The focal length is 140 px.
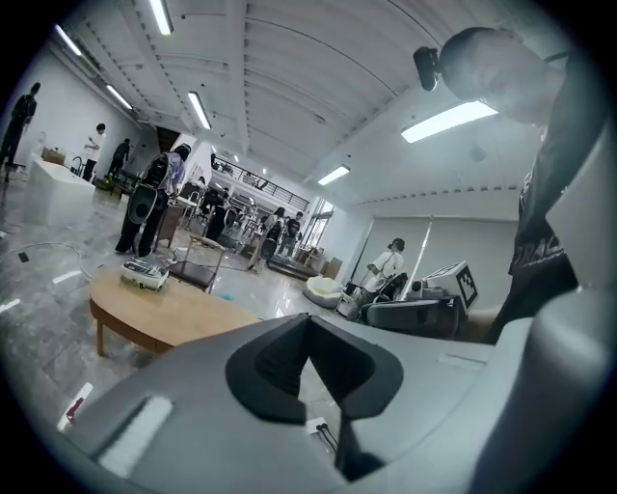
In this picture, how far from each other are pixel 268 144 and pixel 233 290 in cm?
341.8

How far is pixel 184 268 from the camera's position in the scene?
106.3 cm

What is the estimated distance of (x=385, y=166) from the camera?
2323 millimetres

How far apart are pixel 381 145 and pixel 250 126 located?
9.069 feet

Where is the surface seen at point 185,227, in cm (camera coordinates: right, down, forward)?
(-358.7, -51.9, 352.0)

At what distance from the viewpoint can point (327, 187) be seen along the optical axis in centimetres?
443.2

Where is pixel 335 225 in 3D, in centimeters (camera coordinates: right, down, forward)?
(100.7, -70.8, 515.1)

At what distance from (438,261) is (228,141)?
5928 mm

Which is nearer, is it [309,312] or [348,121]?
[348,121]

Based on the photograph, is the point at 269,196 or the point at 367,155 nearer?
the point at 367,155

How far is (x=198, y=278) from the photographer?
1063 mm

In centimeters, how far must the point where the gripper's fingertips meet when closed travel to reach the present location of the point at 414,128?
187.2

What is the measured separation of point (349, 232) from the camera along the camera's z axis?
182.35 inches

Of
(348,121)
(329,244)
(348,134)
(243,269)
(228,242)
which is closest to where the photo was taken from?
(348,121)

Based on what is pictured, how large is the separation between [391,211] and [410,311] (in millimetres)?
3860

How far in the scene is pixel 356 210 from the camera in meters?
4.633

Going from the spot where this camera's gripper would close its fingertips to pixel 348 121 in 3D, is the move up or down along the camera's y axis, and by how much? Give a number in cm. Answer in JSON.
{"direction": "up", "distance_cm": 186.9}

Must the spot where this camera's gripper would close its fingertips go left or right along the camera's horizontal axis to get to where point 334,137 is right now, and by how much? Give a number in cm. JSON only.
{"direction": "right", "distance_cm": 45.0}

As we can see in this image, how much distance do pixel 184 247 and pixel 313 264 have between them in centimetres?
407.8

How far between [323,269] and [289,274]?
1480 millimetres

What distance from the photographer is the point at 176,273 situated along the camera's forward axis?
93.1 centimetres

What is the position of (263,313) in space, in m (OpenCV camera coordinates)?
(-0.591, 0.912, 1.796)

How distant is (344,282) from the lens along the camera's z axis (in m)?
4.114

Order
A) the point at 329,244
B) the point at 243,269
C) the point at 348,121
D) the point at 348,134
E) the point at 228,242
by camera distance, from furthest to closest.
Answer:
the point at 329,244, the point at 228,242, the point at 243,269, the point at 348,134, the point at 348,121

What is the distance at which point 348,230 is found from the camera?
4712mm

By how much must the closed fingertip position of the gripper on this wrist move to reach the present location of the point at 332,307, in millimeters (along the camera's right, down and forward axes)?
(500, 1264, 2797)
